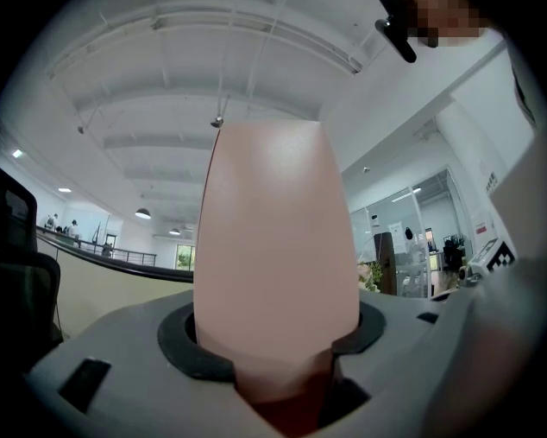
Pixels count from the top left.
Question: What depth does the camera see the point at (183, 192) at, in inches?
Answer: About 151.4 in.

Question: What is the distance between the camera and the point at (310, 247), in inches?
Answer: About 2.5 in.

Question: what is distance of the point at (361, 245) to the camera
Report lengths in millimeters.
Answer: About 3069 mm.

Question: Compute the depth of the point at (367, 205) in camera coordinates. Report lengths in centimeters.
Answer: About 289.7 cm.

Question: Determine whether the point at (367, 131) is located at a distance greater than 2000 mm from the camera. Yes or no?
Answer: No.

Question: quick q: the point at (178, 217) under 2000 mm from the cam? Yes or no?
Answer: No.

